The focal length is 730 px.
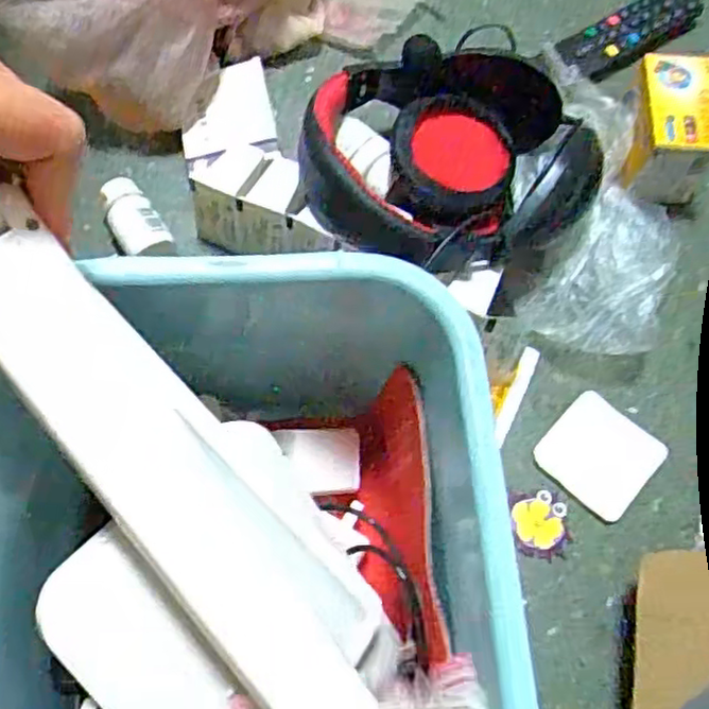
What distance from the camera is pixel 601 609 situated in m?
0.423

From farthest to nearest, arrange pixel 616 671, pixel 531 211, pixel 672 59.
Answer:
pixel 672 59 > pixel 531 211 > pixel 616 671

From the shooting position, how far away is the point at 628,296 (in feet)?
1.532

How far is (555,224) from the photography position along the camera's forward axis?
47.0 cm

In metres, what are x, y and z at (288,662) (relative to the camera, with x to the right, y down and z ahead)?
(-0.027, 0.126, 0.299)

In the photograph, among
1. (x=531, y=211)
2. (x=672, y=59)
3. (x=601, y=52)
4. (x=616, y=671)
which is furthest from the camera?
(x=601, y=52)

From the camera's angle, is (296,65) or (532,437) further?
(296,65)

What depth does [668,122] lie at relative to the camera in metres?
0.493

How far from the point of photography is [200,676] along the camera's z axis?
285mm

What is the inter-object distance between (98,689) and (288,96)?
0.440 meters

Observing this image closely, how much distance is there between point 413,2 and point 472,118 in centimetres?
15.5

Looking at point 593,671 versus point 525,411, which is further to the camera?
point 525,411

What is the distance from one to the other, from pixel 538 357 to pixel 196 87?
1.003 ft

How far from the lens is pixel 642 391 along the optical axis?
1.578ft

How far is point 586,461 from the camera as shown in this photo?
17.96 inches

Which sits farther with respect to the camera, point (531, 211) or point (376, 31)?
point (376, 31)

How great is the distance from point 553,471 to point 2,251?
0.342 m

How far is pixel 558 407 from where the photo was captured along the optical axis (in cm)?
46.9

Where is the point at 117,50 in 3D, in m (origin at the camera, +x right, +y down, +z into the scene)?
(-0.157, -0.201, 0.473)

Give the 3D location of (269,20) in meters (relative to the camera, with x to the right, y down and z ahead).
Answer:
(-0.064, -0.251, 0.543)

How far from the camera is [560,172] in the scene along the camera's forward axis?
0.456m

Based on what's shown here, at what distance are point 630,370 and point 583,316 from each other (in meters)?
0.050

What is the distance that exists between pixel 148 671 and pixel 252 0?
452 millimetres
